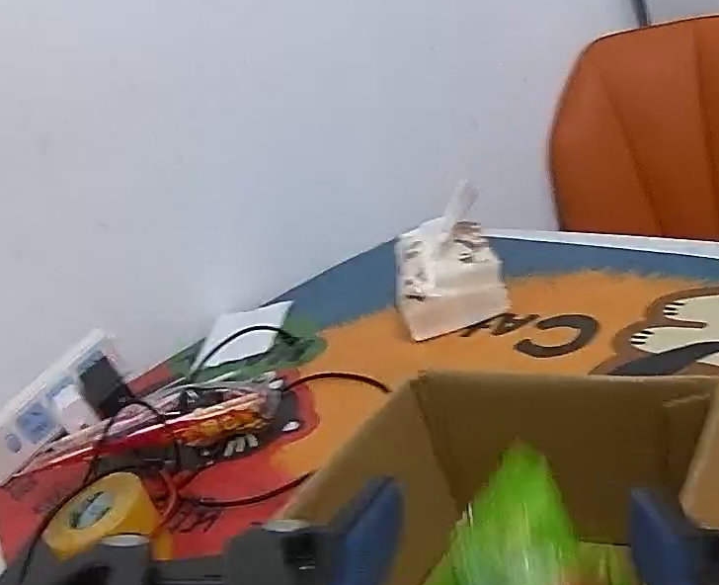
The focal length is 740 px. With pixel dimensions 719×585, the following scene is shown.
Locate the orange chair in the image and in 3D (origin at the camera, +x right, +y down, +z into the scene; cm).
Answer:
(705, 130), at (52.3, -25.6, 102.9)

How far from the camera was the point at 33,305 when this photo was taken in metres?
0.75

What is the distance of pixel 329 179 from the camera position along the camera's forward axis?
3.052ft

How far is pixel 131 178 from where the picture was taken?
0.80m

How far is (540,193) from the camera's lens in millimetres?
1114

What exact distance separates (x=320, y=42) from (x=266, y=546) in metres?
0.88

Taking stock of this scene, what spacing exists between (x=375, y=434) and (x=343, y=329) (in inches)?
15.45

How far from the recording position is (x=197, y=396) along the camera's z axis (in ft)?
1.95

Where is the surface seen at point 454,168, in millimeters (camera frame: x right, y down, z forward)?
(132, -175, 1029)

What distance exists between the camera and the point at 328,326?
742 millimetres

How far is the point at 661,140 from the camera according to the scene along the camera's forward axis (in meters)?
1.06

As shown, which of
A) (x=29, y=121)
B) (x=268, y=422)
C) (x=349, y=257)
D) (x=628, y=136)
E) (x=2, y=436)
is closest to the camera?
(x=268, y=422)

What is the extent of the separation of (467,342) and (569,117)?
631mm

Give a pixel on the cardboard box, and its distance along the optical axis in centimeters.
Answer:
(547, 447), 32.2 centimeters

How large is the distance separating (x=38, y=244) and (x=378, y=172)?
44.7 cm

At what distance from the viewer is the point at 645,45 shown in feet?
3.51

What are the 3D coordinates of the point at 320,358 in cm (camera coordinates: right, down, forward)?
(-3.6, 5.9, 67.6)

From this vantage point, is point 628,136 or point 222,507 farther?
point 628,136

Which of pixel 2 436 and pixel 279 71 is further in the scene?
pixel 279 71
